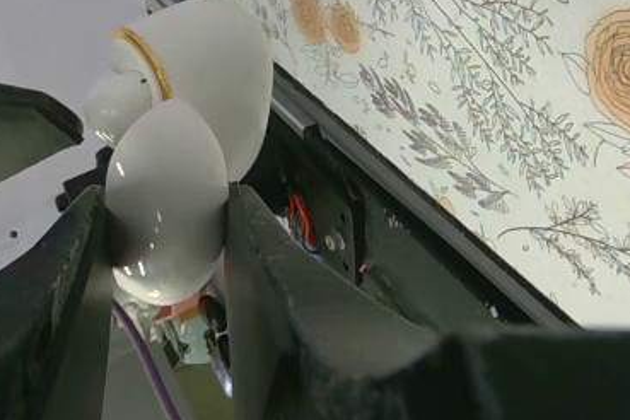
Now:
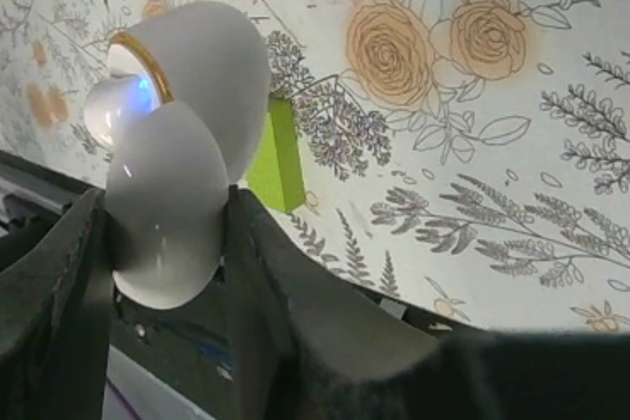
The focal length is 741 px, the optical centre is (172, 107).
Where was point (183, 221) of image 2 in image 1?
moved
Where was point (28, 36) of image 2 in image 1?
out of view
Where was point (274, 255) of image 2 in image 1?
on the gripper
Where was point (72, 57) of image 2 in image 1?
out of view
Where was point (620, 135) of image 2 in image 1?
out of view
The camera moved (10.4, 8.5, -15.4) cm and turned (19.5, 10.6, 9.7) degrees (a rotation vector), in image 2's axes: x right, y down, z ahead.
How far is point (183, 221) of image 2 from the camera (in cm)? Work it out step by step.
Match in image 1: it moved, so can't triangulate
Estimated depth ≈ 12.7 cm
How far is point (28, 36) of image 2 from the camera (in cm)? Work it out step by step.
Match in image 1: out of view, so can't triangulate
Estimated depth ≈ 54.4 cm
